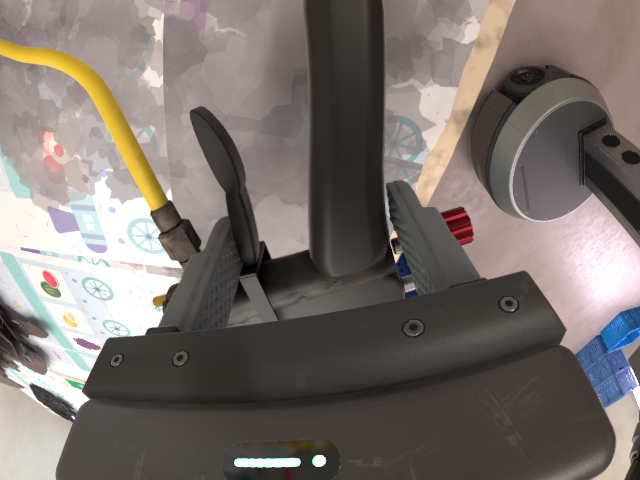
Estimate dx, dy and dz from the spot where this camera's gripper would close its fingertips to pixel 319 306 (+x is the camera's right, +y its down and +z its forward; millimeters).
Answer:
(3, 44, 1)

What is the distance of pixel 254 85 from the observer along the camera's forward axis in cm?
17.4

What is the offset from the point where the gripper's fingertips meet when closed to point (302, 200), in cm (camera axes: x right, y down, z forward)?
(-1.0, -1.8, 8.3)

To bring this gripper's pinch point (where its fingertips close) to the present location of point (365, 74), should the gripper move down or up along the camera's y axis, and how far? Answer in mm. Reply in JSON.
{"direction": "up", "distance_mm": 44}

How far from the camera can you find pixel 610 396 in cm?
216.1

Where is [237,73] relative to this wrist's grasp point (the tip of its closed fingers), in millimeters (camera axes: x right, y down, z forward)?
(-46, -87, 15)

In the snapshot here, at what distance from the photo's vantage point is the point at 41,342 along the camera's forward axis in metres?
0.39

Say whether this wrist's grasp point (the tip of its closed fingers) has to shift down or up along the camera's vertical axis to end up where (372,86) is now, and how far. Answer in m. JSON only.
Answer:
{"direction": "up", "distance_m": 0.041}

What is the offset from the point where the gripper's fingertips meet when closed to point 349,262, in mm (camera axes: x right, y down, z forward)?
(16, 21, -16)

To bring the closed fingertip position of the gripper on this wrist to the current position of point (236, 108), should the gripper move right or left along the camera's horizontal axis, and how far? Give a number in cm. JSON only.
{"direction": "left", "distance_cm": 4.9}

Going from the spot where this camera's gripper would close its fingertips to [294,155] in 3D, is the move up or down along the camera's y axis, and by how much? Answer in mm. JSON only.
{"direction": "up", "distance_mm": 45}

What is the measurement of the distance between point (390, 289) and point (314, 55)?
10.7 centimetres

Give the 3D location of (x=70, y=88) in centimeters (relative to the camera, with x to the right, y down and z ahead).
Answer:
(-17.0, -10.3, 15.3)

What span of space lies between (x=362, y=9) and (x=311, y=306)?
12.9 centimetres

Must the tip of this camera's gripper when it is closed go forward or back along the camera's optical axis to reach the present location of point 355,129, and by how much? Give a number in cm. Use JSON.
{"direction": "back", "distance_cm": 4.5}

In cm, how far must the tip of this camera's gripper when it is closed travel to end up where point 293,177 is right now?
7.8

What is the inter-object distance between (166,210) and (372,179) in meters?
0.09

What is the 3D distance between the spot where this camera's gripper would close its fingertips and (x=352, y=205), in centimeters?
3.4

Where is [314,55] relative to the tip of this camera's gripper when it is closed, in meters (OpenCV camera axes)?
(0.001, -0.051, -0.056)

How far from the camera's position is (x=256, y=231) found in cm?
14.6
